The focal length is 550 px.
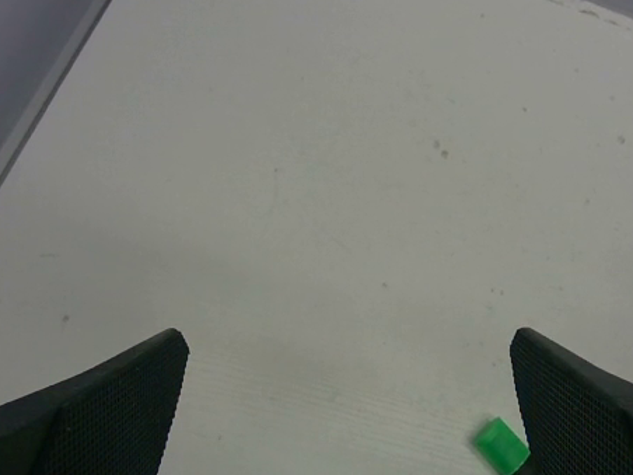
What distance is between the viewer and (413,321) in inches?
15.78

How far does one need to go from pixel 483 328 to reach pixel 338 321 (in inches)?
4.42

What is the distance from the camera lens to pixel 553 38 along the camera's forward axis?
53.0 centimetres

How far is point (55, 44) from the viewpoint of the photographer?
0.48m

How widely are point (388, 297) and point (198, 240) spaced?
146 mm

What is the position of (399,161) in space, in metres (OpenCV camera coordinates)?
(0.070, -0.062, 0.455)

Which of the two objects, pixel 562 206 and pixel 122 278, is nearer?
pixel 122 278

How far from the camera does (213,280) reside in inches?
15.72

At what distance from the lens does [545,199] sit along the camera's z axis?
455mm

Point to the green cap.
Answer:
(500, 446)

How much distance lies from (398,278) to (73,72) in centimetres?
30.2

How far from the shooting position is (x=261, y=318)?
1.285ft

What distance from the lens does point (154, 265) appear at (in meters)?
0.40

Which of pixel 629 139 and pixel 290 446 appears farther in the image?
pixel 629 139

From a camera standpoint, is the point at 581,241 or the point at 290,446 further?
the point at 581,241

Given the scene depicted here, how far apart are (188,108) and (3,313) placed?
20.0cm

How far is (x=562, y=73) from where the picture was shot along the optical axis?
51.4 cm

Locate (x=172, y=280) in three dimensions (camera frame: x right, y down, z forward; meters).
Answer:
(-0.101, 0.031, 0.396)
